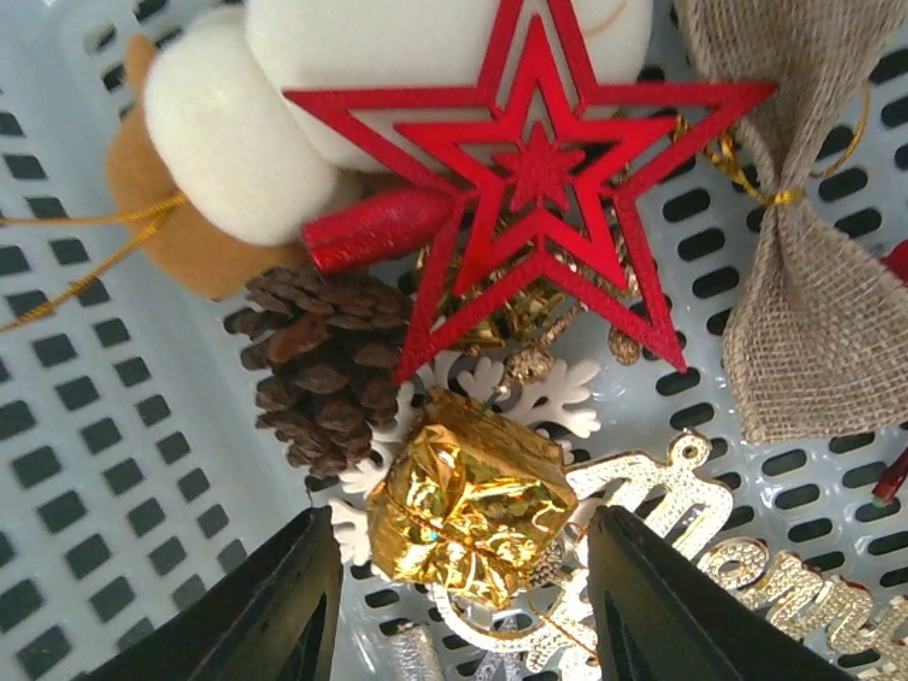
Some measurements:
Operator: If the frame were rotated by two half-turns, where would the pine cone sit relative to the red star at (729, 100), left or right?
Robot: left
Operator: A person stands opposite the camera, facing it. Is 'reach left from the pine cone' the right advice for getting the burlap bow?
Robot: yes
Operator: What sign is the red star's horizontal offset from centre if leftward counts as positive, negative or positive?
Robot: negative
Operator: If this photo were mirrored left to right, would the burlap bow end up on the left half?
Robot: yes
